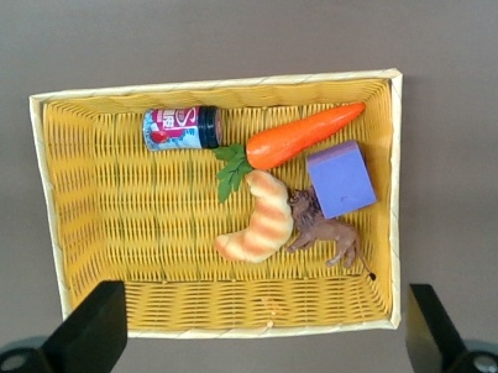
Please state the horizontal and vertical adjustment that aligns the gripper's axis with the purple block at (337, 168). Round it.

right: 5 cm, down: 3 cm

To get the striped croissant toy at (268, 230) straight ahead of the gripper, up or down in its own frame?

down

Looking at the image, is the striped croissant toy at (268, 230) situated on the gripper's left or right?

left

